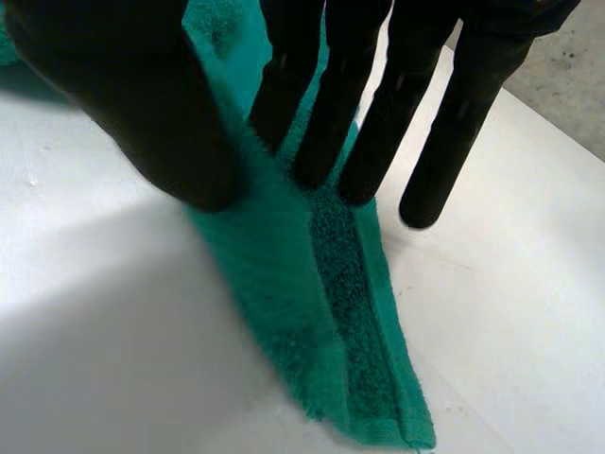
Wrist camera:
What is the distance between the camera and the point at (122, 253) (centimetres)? Approximately 12.3 centimetres.
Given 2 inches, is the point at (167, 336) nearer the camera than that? no
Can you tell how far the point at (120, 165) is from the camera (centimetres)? About 14.2 centimetres from the camera.
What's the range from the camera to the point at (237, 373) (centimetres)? Roughly 11.6 centimetres.
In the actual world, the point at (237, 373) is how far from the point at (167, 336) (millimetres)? Looks like 24 millimetres.
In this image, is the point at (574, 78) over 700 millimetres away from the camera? no
